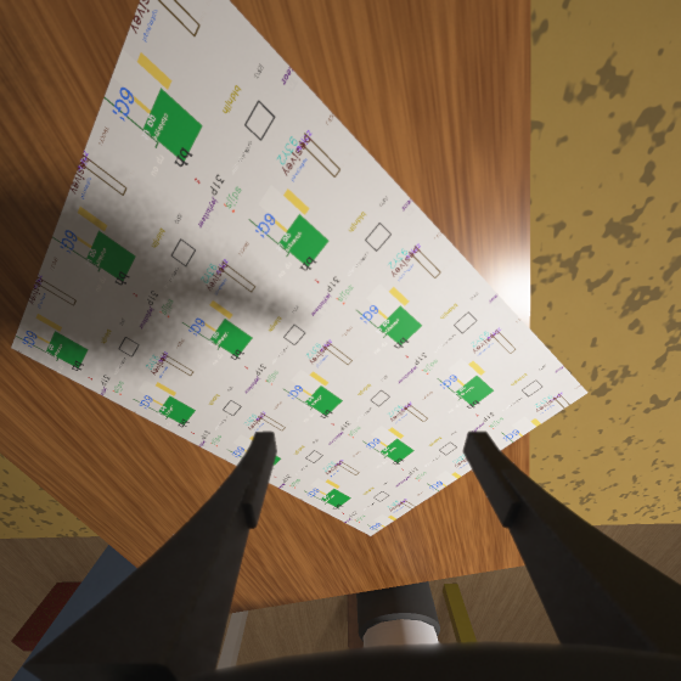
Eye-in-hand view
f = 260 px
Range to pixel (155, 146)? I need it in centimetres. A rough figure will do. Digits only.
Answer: 11
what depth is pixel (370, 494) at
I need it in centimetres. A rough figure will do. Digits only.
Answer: 21
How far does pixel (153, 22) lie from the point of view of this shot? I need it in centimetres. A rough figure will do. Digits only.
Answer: 10
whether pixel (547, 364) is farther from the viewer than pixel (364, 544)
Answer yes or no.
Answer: no
